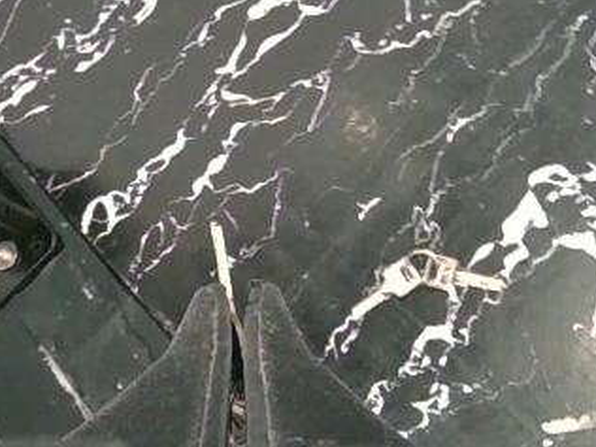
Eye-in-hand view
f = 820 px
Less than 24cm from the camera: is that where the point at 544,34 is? No
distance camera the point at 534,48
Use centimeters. ~46.2cm
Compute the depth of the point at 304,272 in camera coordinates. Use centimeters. ~46.3cm
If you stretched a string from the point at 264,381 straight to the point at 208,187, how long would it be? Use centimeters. ~40.8cm
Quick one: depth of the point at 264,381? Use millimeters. ~97mm
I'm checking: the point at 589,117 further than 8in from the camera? Yes
